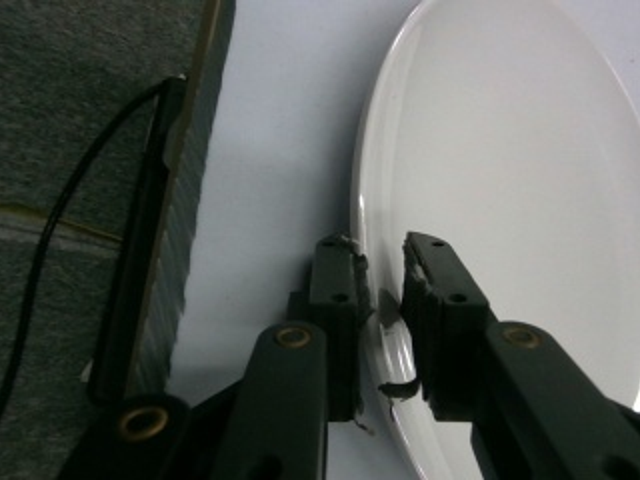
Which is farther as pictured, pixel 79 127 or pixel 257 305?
pixel 79 127

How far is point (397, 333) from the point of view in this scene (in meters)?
0.09

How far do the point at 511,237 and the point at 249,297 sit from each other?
0.11 metres

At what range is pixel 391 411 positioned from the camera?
90mm

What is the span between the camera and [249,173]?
102 mm

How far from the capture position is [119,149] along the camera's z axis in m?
0.72

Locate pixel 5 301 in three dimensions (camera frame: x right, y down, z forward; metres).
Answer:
(-0.430, 0.084, 0.611)

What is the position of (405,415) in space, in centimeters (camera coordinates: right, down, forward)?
(1.8, 3.7, 9.2)

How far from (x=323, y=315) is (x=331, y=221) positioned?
0.03 m

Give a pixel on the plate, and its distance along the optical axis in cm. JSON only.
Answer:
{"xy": [509, 189], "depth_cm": 16.0}

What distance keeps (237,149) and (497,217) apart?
9.8cm

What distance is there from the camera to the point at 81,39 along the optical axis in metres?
0.70

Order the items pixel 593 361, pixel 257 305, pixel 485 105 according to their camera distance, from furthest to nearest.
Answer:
pixel 593 361
pixel 485 105
pixel 257 305

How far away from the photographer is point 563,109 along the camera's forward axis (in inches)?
7.29

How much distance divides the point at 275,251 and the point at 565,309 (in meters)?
0.13

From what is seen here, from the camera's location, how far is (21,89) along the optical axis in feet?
2.14

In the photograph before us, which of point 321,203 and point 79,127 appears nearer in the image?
point 321,203

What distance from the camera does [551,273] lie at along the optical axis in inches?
6.65
